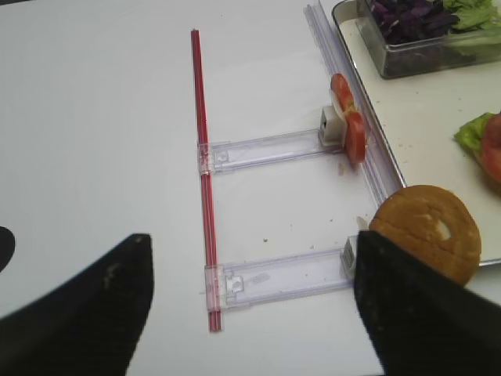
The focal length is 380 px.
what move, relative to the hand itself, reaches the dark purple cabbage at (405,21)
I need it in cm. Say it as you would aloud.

right: nineteen centimetres; up: seven centimetres; forward: forty centimetres

